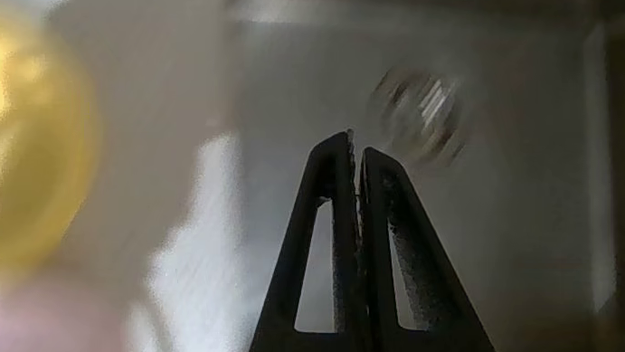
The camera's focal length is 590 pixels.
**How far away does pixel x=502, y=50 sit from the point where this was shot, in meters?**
Its depth is about 0.663m.

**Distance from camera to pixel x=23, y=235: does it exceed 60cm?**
no

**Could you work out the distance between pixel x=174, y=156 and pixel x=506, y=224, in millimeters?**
Close to 460mm.

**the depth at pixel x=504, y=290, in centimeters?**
65.7cm or so.

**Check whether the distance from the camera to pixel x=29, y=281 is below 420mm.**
yes

